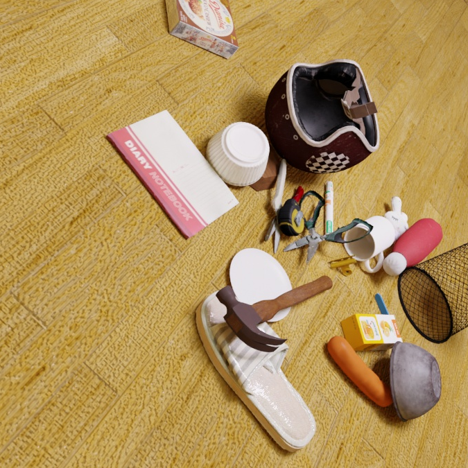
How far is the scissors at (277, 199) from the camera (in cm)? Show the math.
Opposite edges: (283, 158), (273, 252)
Actual span across the view ≈ 18.0 cm
Span in pixels = sqrt((283 - 273)^2 + (252 - 158)^2) = 95 px
Focal length ≈ 640 px
Distance = focal length * actual span / span in pixels = 640 * 18.0 / 95 = 121.3 cm
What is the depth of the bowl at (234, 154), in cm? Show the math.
Opposite edges: (237, 122), (237, 186)
Actual span across the view ≈ 11.7 cm
Span in pixels = 186 - 122 = 64 px
Distance = focal length * actual span / span in pixels = 640 * 11.7 / 64 = 117.0 cm
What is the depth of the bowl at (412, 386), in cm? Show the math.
Opposite edges: (406, 342), (410, 419)
Actual span across the view ≈ 14.3 cm
Span in pixels = sqrt((410 - 406)^2 + (419 - 342)^2) = 77 px
Distance = focal length * actual span / span in pixels = 640 * 14.3 / 77 = 118.9 cm
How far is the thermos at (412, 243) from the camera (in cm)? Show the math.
Opposite edges: (437, 222), (386, 273)
Actual span across the view ≈ 15.7 cm
Span in pixels = sqrt((437 - 386)^2 + (273 - 222)^2) = 72 px
Distance = focal length * actual span / span in pixels = 640 * 15.7 / 72 = 139.6 cm
